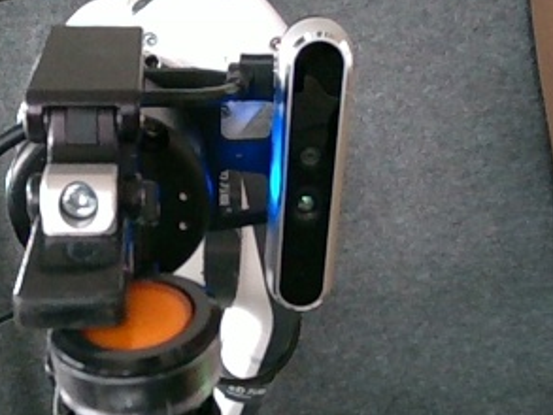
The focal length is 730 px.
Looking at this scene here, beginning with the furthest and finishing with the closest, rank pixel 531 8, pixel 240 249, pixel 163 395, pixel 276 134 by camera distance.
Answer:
pixel 531 8, pixel 240 249, pixel 276 134, pixel 163 395

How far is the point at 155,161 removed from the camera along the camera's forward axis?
0.829ft

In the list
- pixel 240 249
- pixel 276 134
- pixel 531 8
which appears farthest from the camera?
pixel 531 8

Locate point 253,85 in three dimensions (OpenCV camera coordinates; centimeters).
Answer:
(-0.9, -4.4, 26.6)

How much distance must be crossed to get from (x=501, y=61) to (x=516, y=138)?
145 mm

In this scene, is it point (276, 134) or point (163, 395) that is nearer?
point (163, 395)

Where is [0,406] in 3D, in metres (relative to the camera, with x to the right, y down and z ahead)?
(-0.570, 0.412, 1.461)

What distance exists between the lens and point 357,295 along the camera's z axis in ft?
4.681

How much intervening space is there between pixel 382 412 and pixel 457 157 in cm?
51.4

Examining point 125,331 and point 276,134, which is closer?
point 125,331

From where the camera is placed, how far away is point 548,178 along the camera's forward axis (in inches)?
54.56

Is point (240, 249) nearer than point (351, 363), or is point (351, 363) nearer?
point (240, 249)

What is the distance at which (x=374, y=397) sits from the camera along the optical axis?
1438 millimetres

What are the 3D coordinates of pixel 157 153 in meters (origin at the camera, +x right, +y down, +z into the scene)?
(-0.041, -0.019, 0.252)

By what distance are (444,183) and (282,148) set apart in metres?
1.179

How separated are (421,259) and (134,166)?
1.288m

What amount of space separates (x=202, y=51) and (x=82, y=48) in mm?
111

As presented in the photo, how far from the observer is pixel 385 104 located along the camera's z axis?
1.396 metres

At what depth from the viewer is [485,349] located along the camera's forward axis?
1.420 m

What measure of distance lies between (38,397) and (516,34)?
1.161m

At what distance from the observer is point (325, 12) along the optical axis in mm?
1385

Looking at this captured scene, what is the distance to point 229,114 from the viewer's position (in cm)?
27.9

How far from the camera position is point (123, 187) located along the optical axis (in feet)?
0.538
